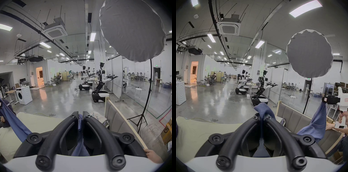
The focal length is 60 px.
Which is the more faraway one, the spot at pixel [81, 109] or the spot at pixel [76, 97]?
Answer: the spot at pixel [76, 97]
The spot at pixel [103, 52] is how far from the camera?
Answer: around 5.27 m
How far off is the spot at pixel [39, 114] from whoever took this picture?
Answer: around 1.58 m
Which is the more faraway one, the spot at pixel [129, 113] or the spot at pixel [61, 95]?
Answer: the spot at pixel [61, 95]
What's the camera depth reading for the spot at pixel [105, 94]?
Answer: around 2.44 m
